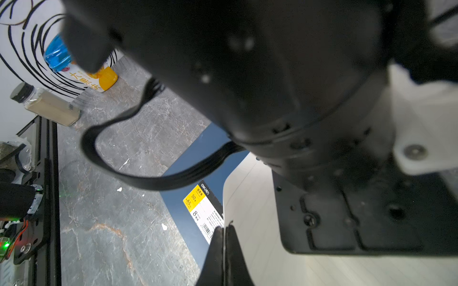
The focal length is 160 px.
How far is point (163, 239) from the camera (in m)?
0.221
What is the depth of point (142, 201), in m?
0.256
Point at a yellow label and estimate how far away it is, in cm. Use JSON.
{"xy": [194, 197], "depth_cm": 22.9}
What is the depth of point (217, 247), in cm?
7.5
